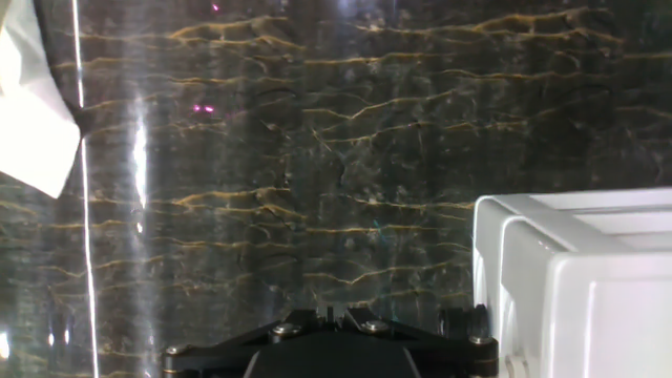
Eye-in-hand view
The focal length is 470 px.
| pixel (604,138) z-depth | 38.8 cm |
| pixel (158,182) depth value | 43.1 cm |
| pixel (441,171) → pixel (604,138) length | 13.2 cm |
| depth of pixel (338,147) | 41.1 cm |
| distance from camera to pixel (40,159) | 43.4 cm |
